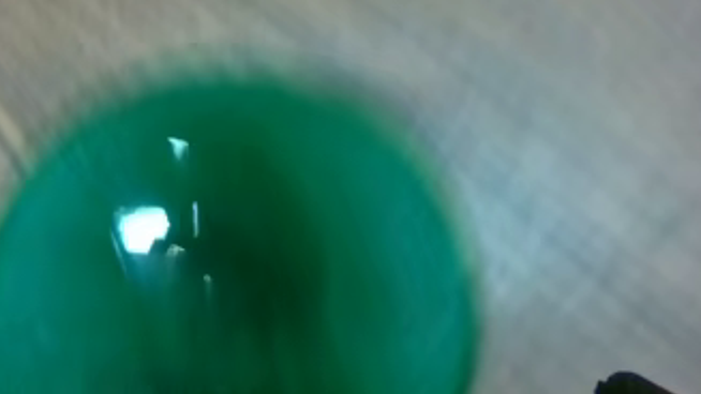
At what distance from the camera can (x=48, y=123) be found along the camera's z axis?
0.17 metres

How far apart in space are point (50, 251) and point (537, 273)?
4.68 inches

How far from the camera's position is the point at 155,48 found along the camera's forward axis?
17.0 centimetres

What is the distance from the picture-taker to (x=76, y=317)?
161 millimetres

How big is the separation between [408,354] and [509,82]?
0.236 ft

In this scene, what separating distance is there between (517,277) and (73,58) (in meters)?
0.12

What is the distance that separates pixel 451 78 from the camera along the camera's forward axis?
0.18 metres

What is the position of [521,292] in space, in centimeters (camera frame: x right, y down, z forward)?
(4.1, 2.3, 17.8)

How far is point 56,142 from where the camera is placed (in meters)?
0.17

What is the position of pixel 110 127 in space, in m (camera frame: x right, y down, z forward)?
(-0.060, -0.017, 0.168)

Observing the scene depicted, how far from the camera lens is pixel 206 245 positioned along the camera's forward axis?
16.7 centimetres

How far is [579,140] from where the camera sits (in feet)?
0.59

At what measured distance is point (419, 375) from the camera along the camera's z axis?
17.4cm

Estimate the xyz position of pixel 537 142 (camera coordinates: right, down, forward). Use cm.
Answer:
(4.6, -1.4, 17.9)

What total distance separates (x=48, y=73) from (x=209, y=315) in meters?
0.07

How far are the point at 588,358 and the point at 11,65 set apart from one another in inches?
6.32

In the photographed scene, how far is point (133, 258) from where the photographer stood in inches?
6.43

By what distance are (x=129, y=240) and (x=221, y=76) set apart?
1.85 inches
